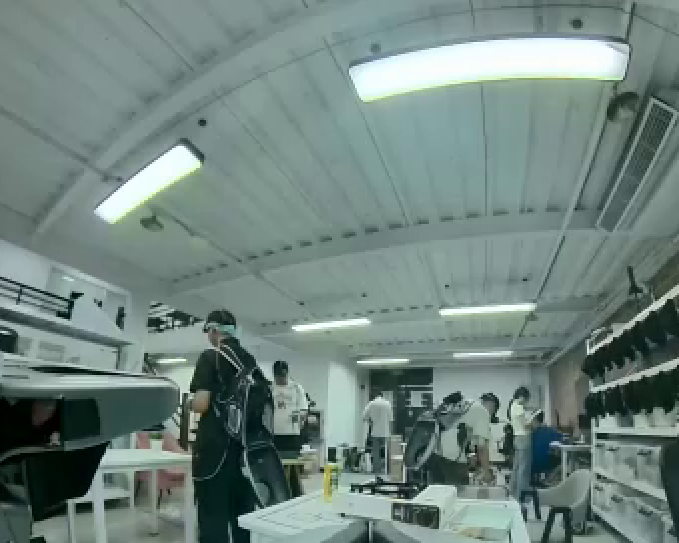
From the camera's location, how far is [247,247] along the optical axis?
3.550m

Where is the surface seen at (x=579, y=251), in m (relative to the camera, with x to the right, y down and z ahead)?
(2.739, -0.408, 3.004)

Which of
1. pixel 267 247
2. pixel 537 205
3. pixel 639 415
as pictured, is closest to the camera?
pixel 639 415

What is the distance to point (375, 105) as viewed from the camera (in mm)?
1972

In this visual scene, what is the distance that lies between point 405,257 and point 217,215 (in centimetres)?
207.8

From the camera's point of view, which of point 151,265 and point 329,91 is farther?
point 151,265

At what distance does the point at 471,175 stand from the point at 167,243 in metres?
3.244

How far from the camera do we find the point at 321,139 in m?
2.252

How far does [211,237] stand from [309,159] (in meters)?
1.578

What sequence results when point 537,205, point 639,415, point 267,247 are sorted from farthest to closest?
point 267,247 > point 537,205 > point 639,415

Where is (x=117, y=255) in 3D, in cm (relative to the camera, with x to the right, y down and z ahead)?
(-284.3, -36.5, 360.3)

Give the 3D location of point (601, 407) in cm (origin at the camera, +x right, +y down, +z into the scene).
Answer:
(265.6, 118.0, 217.4)

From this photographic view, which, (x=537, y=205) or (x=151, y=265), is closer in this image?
(x=537, y=205)

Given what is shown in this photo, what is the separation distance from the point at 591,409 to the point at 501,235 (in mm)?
2118

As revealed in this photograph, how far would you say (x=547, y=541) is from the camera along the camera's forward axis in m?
0.959

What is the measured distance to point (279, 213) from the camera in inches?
118.51

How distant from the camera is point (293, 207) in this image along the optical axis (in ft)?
9.611

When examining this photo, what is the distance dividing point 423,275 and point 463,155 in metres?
1.933

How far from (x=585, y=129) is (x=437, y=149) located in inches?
42.02

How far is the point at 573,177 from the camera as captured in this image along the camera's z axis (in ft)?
7.110

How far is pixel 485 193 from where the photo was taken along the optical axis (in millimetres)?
2550

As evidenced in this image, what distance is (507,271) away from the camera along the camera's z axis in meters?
3.618

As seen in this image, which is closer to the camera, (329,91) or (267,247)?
(329,91)
